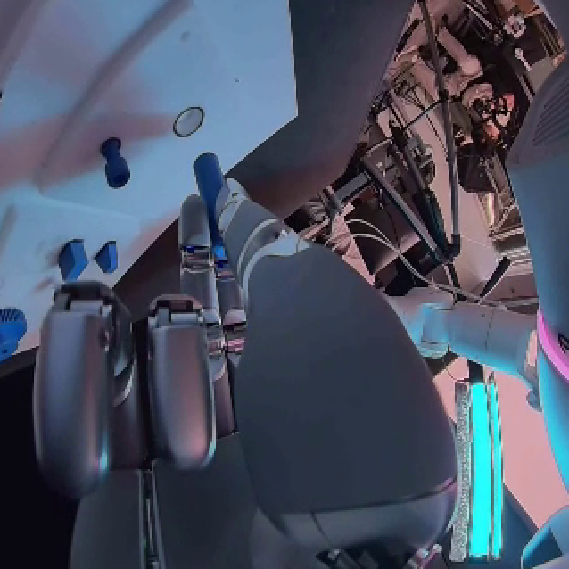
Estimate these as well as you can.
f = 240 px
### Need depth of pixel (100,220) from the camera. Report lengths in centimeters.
14.1 centimeters

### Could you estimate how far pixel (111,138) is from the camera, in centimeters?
9.8 centimeters

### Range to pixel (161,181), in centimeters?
16.4 centimeters

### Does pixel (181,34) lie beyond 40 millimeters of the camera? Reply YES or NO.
YES

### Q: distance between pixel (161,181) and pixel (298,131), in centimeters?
16.7 centimeters

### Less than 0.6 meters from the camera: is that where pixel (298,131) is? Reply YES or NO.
YES

